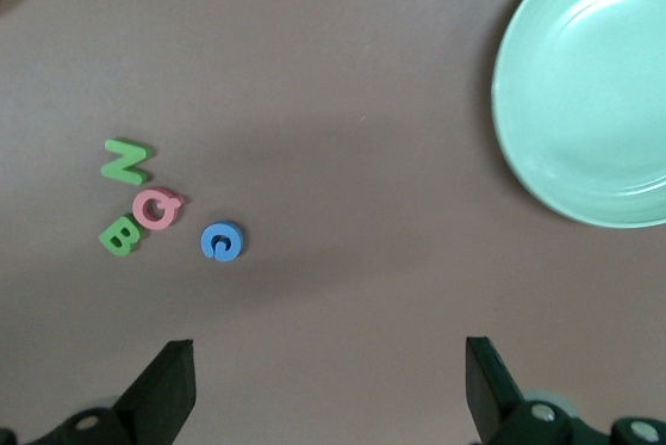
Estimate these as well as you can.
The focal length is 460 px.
Q1. Gripper needs to face the mint green plate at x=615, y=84. What's the shift across and up/down, in cm?
A1. 19.1 centimeters to the right, 10.7 centimeters up

Q2. Please estimate how far the mint green plate lies ahead of the gripper tips along its pointing axis. Use cm.
A2. 16.8 centimeters

